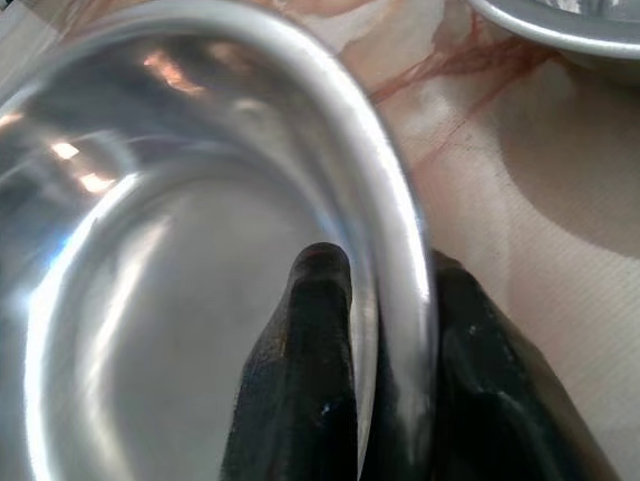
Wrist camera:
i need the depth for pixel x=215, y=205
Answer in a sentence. The camera is separated from pixel x=215, y=205 by 0.149 m.
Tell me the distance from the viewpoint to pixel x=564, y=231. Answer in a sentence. The camera sees pixel x=564, y=231 at a depth of 0.102 m.
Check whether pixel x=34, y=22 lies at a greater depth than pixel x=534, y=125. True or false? True
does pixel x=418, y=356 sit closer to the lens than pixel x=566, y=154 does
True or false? True
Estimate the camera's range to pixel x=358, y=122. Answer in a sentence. From the viewpoint of this photo, pixel x=358, y=122 is 0.092 m away.
